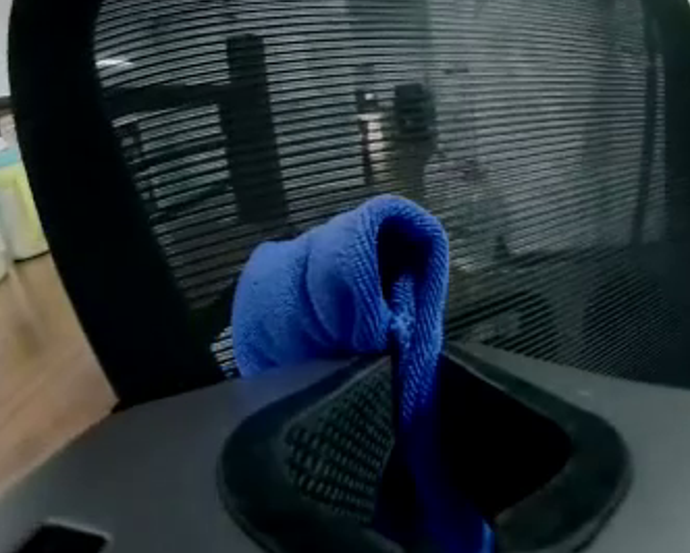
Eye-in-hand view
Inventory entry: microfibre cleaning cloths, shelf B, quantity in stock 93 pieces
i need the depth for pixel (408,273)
10.1 cm.
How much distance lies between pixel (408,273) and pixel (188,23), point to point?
15.2 cm.
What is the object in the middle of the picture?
It is a folded, bunched-up blue cloth.
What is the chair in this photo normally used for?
It is normally used for sitting on.
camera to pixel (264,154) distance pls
14.0 cm.
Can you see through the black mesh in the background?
Yes, partly.
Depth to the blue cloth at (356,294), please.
9.3 cm.
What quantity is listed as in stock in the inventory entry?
93 pieces
